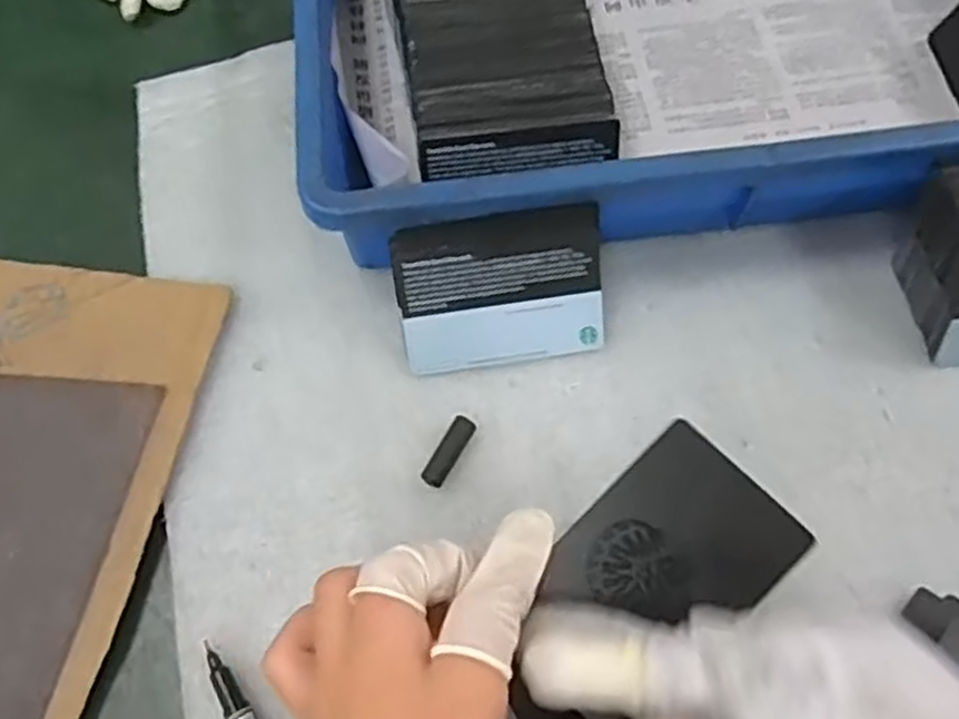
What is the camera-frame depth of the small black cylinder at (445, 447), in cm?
32.6
